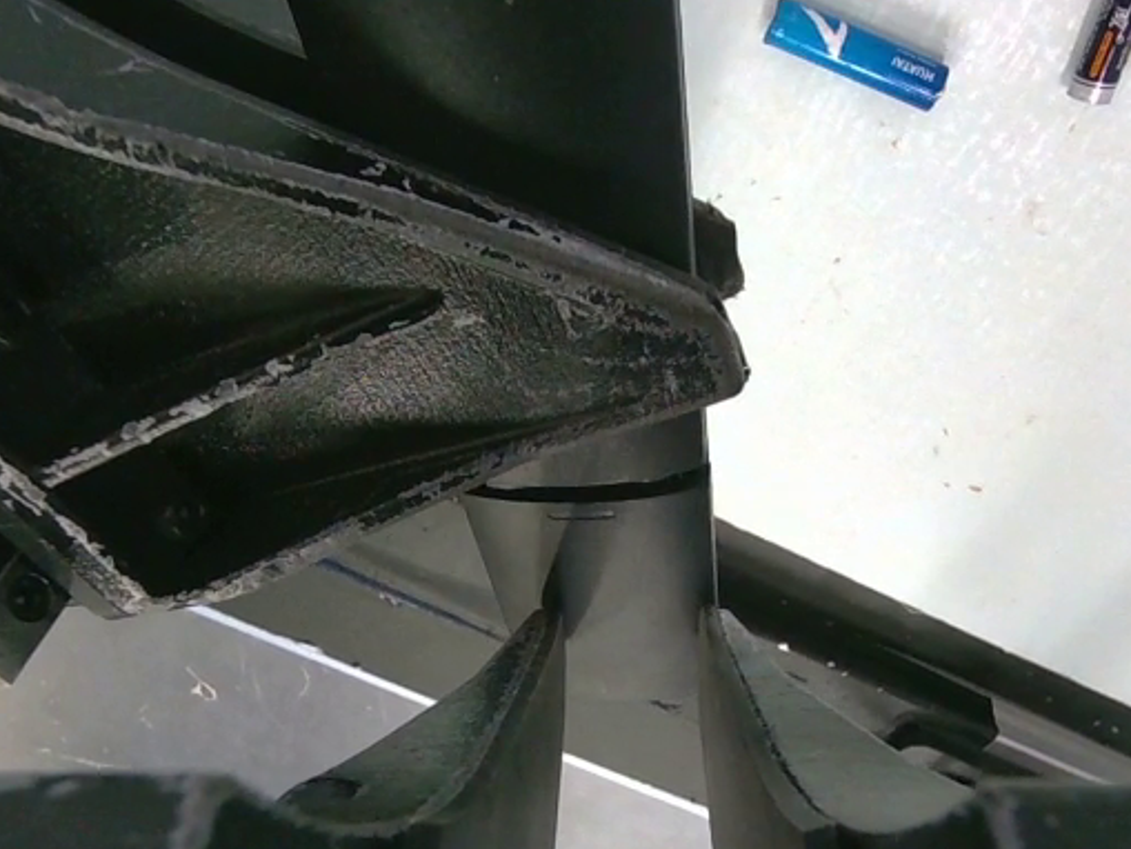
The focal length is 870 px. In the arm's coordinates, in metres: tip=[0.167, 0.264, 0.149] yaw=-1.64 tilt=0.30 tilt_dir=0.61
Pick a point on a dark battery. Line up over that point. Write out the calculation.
Dark battery: pixel (1114, 30)
Going straight down, the gripper lands at: (631, 622)
Error right in the image ≈ 0.083 m
Error up in the image ≈ 0.075 m
Image right, in the arm's axes = (cos(yaw), sin(yaw)) = (cos(-1.64), sin(-1.64)) = (-0.069, -0.998)
Image up, in the arm's axes = (-sin(yaw), cos(yaw)) = (0.998, -0.069)
Move = error right * image right + error up * image up = 0.083 * (-0.069, -0.998) + 0.075 * (0.998, -0.069) = (0.069, -0.088) m
Target = tip + move = (0.167, 0.264) + (0.069, -0.088) = (0.236, 0.176) m
Length of the move = sqrt(0.069^2 + (-0.088)^2) = 0.112 m
Lined up before moving (within 0.02 m)? 0.112 >= 0.02, so no
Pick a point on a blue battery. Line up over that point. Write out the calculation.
Blue battery: pixel (809, 34)
Going straight down, the gripper lands at: (631, 622)
Error right in the image ≈ 0.018 m
Error up in the image ≈ 0.073 m
Image right, in the arm's axes = (cos(yaw), sin(yaw)) = (cos(-1.64), sin(-1.64)) = (-0.069, -0.998)
Image up, in the arm's axes = (-sin(yaw), cos(yaw)) = (0.998, -0.069)
Move = error right * image right + error up * image up = 0.018 * (-0.069, -0.998) + 0.073 * (0.998, -0.069) = (0.072, -0.023) m
Target = tip + move = (0.167, 0.264) + (0.072, -0.023) = (0.239, 0.241) m
Length of the move = sqrt(0.072^2 + (-0.023)^2) = 0.076 m
Lined up before moving (within 0.02 m)? 0.076 >= 0.02, so no
